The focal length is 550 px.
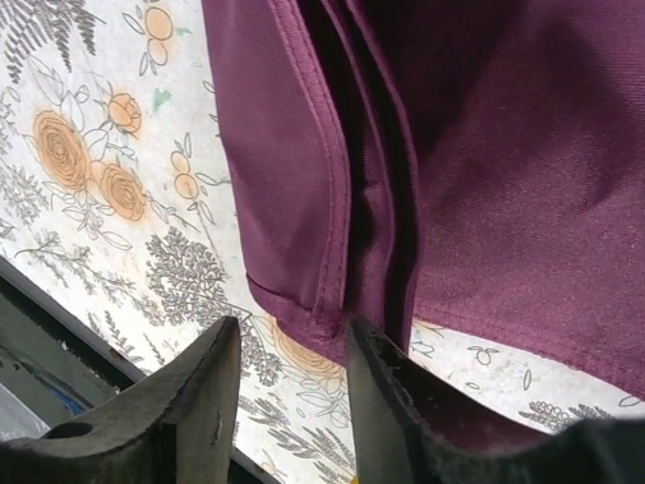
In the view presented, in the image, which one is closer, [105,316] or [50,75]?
[50,75]

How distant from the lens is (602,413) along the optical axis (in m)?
0.17

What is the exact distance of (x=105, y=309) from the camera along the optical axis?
30.1 cm

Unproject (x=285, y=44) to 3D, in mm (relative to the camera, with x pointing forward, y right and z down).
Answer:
(137, -9, -49)

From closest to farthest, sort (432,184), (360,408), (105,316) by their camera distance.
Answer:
1. (360,408)
2. (432,184)
3. (105,316)

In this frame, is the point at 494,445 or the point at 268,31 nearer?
the point at 494,445

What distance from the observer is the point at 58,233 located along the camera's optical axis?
0.954ft

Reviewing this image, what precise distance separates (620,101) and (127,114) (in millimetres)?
174

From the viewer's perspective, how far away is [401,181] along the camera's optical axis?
0.15m

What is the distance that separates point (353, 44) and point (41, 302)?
29.7 centimetres

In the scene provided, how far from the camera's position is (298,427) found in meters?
0.25

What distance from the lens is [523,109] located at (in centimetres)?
13.9

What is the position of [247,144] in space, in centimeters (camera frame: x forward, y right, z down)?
(16.5, -2.3, -2.9)

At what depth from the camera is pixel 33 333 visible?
0.37 m

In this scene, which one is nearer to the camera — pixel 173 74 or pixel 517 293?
pixel 517 293

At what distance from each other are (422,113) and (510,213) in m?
0.04

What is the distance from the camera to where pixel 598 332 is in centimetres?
15.3

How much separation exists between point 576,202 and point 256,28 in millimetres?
93

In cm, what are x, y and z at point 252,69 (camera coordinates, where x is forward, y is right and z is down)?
(15.2, -1.9, -4.7)

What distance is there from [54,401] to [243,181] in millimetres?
311

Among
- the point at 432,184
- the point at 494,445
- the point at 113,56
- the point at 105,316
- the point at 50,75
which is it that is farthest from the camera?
the point at 105,316

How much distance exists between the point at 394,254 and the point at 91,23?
0.15m

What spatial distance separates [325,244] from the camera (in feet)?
0.53
